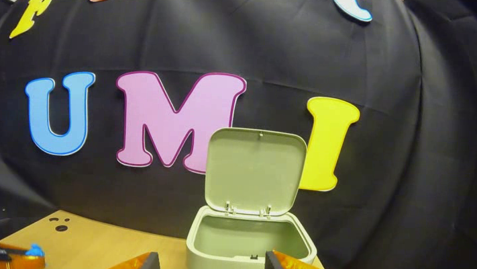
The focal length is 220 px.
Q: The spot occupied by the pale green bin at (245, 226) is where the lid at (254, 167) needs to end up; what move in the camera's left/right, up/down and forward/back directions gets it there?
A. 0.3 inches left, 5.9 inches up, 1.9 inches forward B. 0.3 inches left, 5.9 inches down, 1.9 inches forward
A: B
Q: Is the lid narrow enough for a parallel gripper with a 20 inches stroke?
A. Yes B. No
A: A
